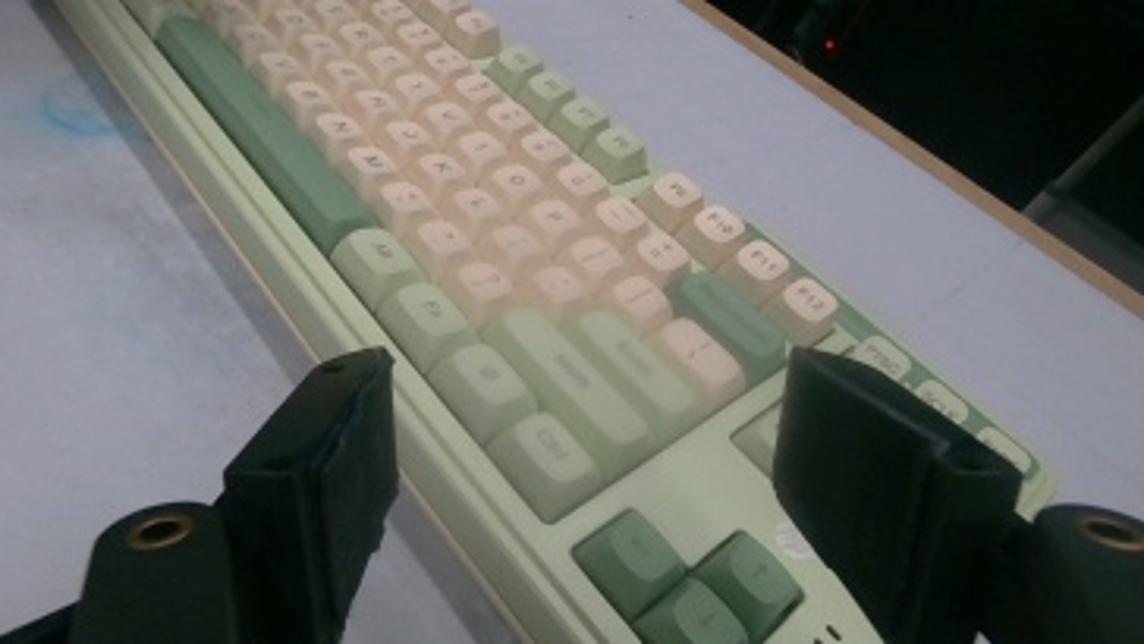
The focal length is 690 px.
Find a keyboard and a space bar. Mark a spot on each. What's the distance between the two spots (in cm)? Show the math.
Keyboard: at (457, 221), depth: about 20.0 cm
Space bar: at (300, 177), depth: about 19.1 cm
Difference in the image plane: about 4.4 cm
Depth difference = 20.0 - 19.1 = 0.9 cm
Straight-line distance = sqrt(difference in the image plane^2 + depth difference^2) = sqrt(4.4^2 + 0.9^2) = 4.5 cm
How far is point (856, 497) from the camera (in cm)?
8.7
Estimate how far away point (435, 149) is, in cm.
21.9
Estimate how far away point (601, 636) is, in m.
0.135
